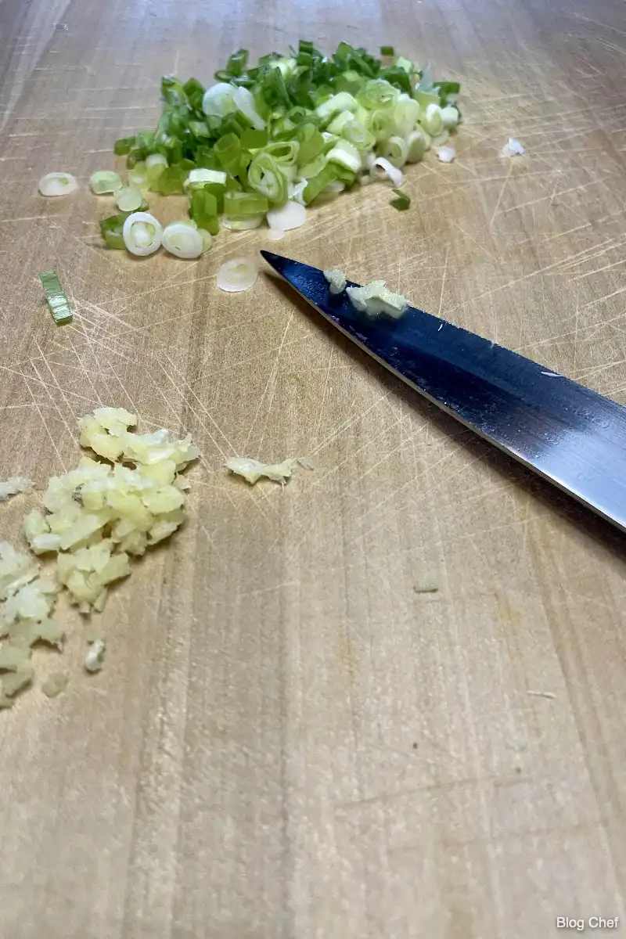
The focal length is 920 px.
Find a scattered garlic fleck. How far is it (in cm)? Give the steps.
Position in the image: (260, 469)
Edge pixels: (226, 465), (292, 471)
Apparent span = sqrt((292 - 226)^2 + (471 - 465)^2) = 66 px
True span ≈ 1.4 cm
Distance = focal length * true span / apparent span = 920 * 1.4 / 66 = 19.5 cm
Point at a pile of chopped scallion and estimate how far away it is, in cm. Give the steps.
Position in the image: (275, 142)
Edge pixels: (95, 189), (455, 83)
Apparent span = sqrt((455 - 95)^2 + (189 - 83)^2) = 375 px
True span ≈ 10.1 cm
Distance = focal length * true span / apparent span = 920 * 10.1 / 375 = 24.8 cm
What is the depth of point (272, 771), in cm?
15.9
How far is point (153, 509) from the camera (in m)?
0.179
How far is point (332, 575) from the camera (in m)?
0.177
